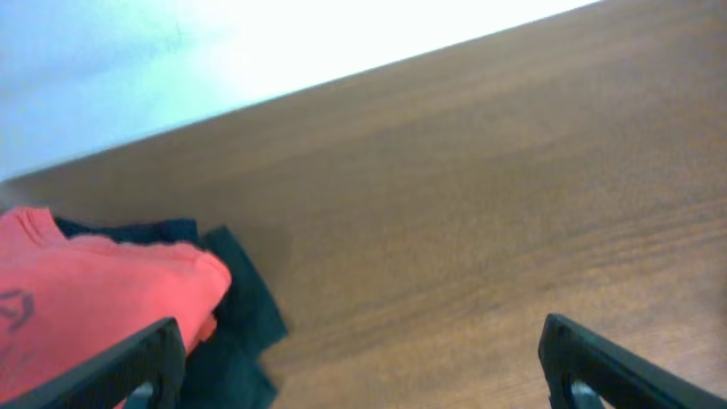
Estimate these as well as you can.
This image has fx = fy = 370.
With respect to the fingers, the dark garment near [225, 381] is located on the left.
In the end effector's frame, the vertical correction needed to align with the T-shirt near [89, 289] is 11.5 cm down.
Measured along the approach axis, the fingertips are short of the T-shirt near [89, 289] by 15.9 cm.
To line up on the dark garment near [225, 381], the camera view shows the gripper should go down.
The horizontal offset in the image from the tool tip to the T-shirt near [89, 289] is 21.8 cm to the left.
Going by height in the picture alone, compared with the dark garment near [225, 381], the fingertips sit higher.
